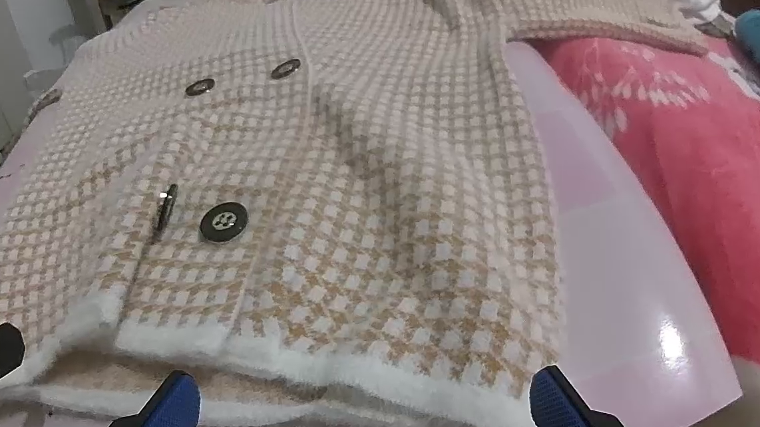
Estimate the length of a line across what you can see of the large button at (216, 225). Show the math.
Physical size ≈ 2.6 cm
Opposite edges: (200, 235), (246, 209)
Apparent size = √((246 - 200)² + (235 - 209)²) = 53 px
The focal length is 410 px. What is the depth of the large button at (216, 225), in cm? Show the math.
Distance = focal length × physical size / apparent size = 410 × 2.6 / 53 = 20.1 cm
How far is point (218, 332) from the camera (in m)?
0.158
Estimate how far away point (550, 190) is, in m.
0.207
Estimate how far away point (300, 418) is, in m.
0.153
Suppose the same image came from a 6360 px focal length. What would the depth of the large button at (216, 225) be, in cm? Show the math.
Distance = focal length × physical size / apparent size = 6360 × 2.6 / 53 = 312.0 cm
